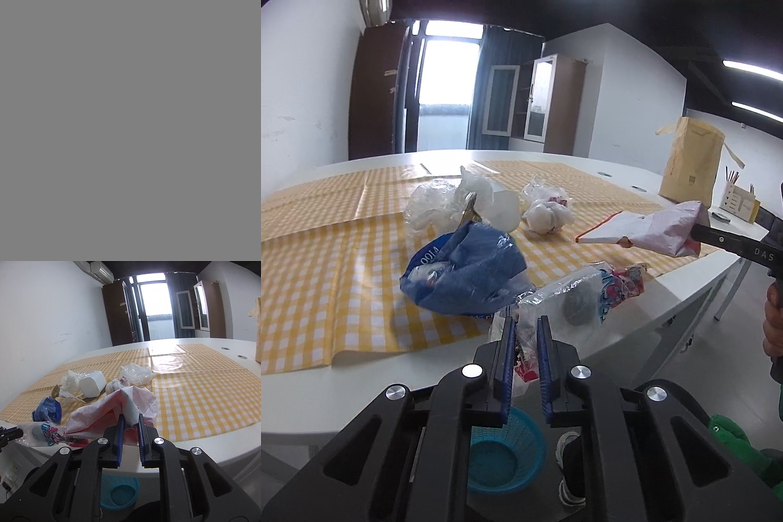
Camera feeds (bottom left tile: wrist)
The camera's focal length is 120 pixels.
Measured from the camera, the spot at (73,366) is 81.6cm away.
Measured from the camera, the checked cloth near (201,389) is 28.8cm away.
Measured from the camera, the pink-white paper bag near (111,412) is 12.5cm away.
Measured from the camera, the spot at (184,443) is 17.3cm away.
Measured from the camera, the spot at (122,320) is 220.8cm away.
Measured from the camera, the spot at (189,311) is 246.8cm away.
